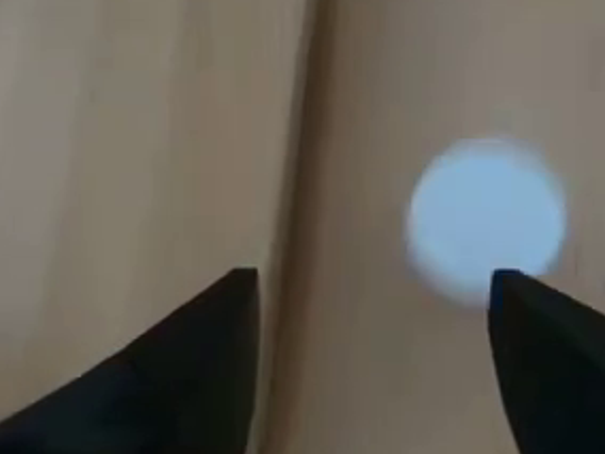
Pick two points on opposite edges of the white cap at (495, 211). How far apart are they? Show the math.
Actual size: about 4.1 cm
Opposite edges: (415, 269), (550, 172)
Size in pixels = sqrt((550 - 415)^2 + (269 - 172)^2) = 166 px
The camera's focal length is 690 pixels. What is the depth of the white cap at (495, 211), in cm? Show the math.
Distance from the camera = focal length * actual size / size in pixels = 690 * 4.1 / 166 = 17.0 cm
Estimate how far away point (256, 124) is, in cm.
23.0
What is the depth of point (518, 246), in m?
0.17
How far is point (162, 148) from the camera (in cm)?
23.7
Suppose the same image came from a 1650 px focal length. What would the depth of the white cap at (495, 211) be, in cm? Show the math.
Distance from the camera = focal length * actual size / size in pixels = 1650 * 4.1 / 166 = 40.8 cm
